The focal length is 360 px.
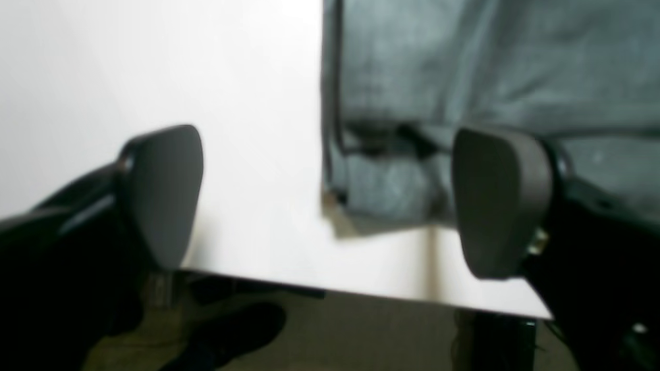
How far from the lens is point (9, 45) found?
16.5 centimetres

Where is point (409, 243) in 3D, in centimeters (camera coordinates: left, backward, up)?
(-3.2, -14.6, -2.3)

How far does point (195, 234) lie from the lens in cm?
15.8

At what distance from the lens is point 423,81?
126 mm

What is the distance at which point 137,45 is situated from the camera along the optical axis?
15.7 centimetres

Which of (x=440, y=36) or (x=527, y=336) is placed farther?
(x=527, y=336)

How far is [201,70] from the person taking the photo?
153mm

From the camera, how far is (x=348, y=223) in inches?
5.86

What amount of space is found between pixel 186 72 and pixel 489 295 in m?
0.16

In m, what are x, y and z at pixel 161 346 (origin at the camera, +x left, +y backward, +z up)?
(0.454, -0.983, -0.434)

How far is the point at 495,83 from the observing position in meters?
0.13

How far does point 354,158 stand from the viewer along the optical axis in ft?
0.47

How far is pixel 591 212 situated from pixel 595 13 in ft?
0.37

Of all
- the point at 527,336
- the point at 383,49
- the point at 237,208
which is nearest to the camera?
the point at 383,49

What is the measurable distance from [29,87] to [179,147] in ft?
0.44

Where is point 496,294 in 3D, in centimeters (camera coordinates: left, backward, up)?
(-6.6, -14.3, -4.3)

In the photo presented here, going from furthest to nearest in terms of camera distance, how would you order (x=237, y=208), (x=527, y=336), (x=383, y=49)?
(x=527, y=336), (x=237, y=208), (x=383, y=49)

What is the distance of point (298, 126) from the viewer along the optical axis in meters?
0.15

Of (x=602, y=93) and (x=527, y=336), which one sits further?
(x=527, y=336)

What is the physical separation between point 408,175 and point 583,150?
0.07m

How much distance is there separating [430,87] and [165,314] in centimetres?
105.1

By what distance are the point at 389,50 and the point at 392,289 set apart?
93 mm

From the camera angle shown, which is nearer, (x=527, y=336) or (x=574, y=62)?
(x=574, y=62)
